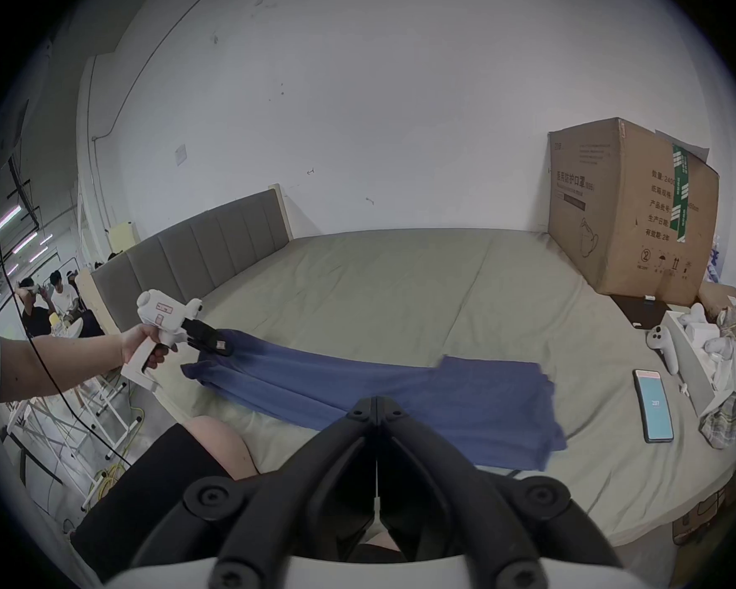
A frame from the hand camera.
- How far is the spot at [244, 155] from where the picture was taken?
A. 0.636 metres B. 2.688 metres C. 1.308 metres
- C
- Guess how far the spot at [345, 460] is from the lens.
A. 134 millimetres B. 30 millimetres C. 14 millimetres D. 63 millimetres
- D
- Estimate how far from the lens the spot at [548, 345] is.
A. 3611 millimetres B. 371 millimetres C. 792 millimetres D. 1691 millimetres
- B
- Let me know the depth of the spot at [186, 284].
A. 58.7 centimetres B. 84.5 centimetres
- B
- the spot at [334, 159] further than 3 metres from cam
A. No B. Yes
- A
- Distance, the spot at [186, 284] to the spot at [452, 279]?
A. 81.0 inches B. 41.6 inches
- B
